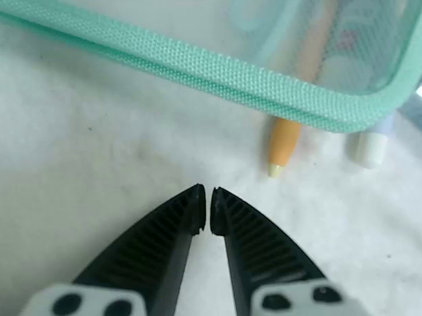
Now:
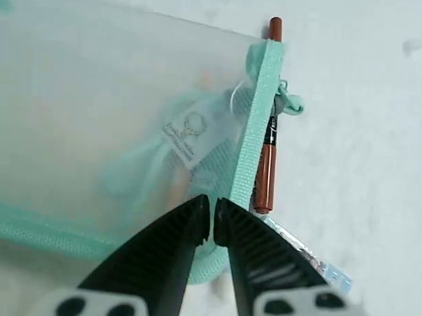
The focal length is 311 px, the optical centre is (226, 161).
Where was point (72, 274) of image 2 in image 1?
[192, 127]
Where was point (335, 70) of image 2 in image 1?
out of view
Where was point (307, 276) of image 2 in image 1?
on the gripper
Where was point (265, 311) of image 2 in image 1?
on the gripper
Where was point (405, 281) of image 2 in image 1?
out of view
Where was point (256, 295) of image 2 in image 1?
on the gripper
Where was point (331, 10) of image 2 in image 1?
out of view
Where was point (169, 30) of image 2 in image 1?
out of view
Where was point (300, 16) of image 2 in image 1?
out of view
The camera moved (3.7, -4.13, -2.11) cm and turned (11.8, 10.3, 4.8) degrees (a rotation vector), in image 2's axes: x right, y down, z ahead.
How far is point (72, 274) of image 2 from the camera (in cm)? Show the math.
Same point in image 1: (192, 127)
Lens distortion: small
With the camera's turn undone = (192, 127) rotated by (-11.8, -10.3, -4.8) degrees = (133, 197)
Disparity in y = 197 - 274 = -77 px
Pixels from centre = 197 - 161 = 36 px
Depth = (focal length × move down - pixels from centre × move ahead) / disparity = (311 × (-4.13) - 36 × (-2.11)) / (-77) = (-1284.43 - (-75.96)) / (-77) = -1208.47 / (-77) = 15.7 cm
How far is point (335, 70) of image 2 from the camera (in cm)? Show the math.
Same point in image 1: out of view, so can't triangulate
Depth ≈ 22.7 cm
